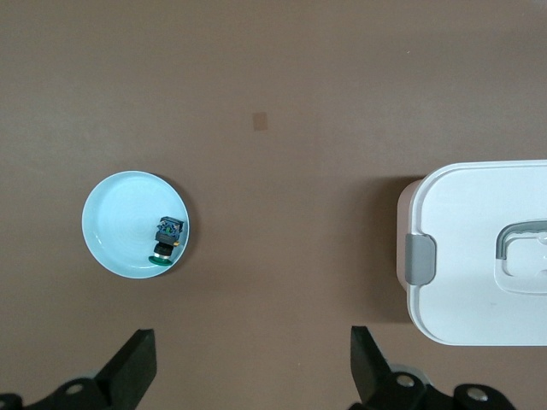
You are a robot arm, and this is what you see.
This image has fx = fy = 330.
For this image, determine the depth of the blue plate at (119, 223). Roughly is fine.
about 573 mm
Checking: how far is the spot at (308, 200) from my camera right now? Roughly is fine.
about 561 mm
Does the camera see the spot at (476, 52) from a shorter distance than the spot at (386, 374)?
no
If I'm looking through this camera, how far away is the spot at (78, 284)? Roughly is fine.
about 590 mm
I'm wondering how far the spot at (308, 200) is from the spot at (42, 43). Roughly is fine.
about 516 mm
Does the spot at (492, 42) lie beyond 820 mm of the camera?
no
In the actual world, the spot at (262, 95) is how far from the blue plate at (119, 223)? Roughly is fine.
about 330 mm
